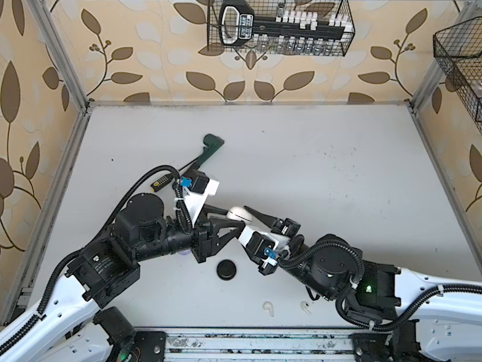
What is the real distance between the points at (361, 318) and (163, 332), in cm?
45.9
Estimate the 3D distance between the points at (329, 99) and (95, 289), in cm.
99.2
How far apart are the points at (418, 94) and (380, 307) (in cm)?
90.9
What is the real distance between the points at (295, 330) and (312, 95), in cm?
74.9
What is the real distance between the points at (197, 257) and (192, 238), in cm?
3.3
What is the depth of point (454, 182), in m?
1.076
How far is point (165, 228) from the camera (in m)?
0.581
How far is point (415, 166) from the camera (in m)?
1.064
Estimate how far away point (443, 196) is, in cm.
99.8
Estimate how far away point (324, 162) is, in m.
1.079
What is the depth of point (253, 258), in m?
0.593
